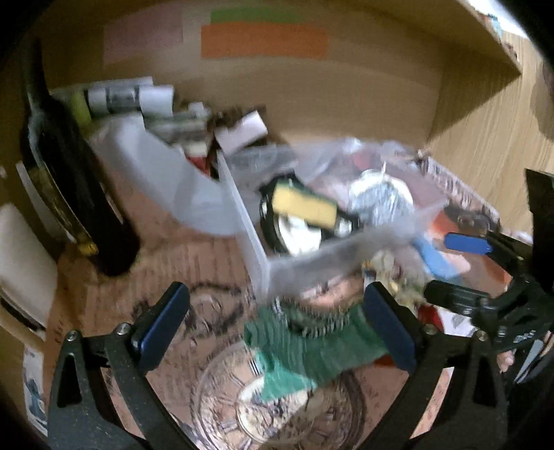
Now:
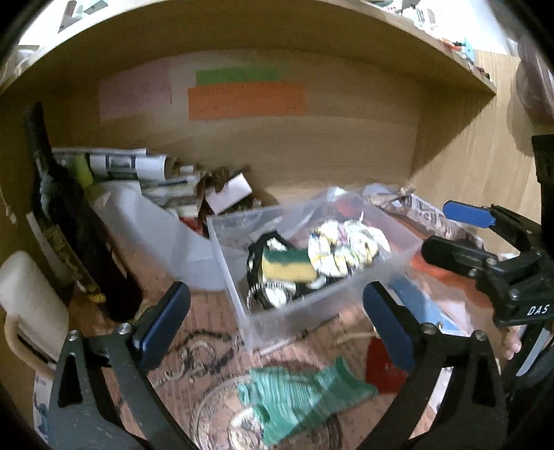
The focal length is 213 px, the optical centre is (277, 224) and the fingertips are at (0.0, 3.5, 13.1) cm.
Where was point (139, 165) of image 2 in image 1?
[143, 97]
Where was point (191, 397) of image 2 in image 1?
[192, 364]
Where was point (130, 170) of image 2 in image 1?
[133, 103]
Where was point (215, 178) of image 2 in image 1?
[226, 118]
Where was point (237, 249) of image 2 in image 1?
[248, 193]
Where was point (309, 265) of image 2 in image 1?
[332, 209]
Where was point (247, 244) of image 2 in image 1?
[260, 186]
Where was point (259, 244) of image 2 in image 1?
[274, 186]
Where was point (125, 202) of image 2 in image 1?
[125, 137]
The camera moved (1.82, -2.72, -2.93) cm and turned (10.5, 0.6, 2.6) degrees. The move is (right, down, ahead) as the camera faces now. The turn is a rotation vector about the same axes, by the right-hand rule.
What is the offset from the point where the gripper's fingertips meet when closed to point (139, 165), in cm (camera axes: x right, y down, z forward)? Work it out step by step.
Match in image 1: (143, 97)
Lens distortion: too large to triangulate
Estimated depth: about 21.8 cm
Right of the camera: about -17.2 cm
Down from the camera: about -7.3 cm
Offset = (right, down, depth) - fingertips = (-17.2, -7.3, 21.8) - (0.0, 3.5, 13.1) = (-17.2, -10.8, 8.7) cm
Between the fingers? no
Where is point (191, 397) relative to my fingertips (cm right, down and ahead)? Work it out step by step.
Match in image 1: (192, 364)
Lens distortion: too large to triangulate
Estimated depth: about 14.2 cm
Right of the camera: about -8.3 cm
Down from the camera: about 16.8 cm
Offset = (right, down, depth) - fingertips = (-8.3, 16.8, 14.2) - (0.0, 3.5, 13.1) = (-8.3, 13.3, 1.1) cm
Between the fingers? no
